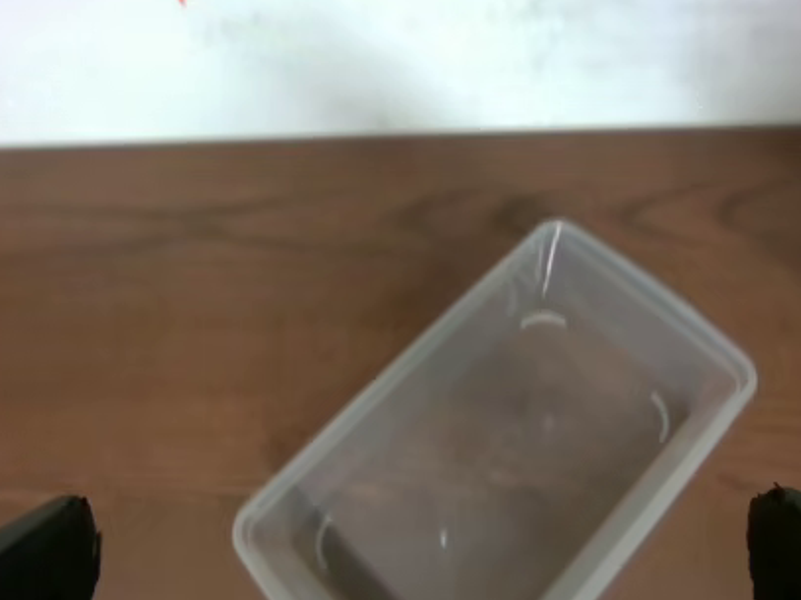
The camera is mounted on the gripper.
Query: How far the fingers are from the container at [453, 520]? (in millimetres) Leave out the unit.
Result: 404
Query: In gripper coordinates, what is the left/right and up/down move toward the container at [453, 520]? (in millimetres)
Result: 7 to the right, then 288 down
